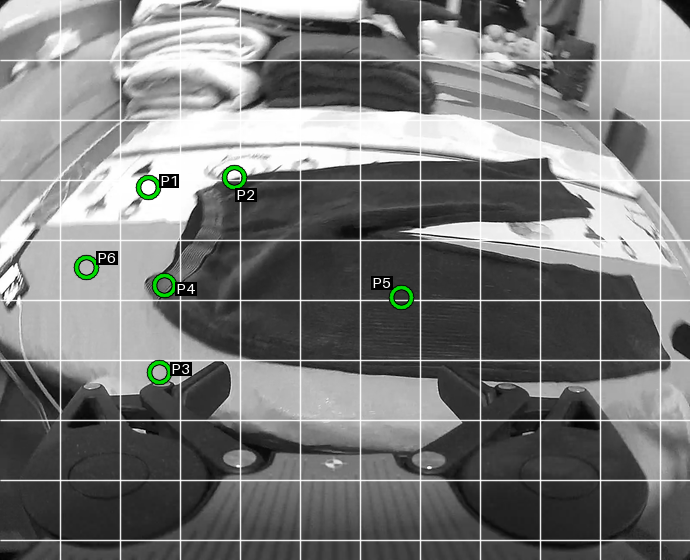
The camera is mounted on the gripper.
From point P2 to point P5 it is 46.5 centimeters.
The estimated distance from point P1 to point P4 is 41.0 centimeters.
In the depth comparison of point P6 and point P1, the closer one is point P6.
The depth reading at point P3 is 35.9 centimeters.
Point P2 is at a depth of 65.8 centimeters.
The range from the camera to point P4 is 39.5 centimeters.
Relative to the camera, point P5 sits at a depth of 43.5 centimeters.
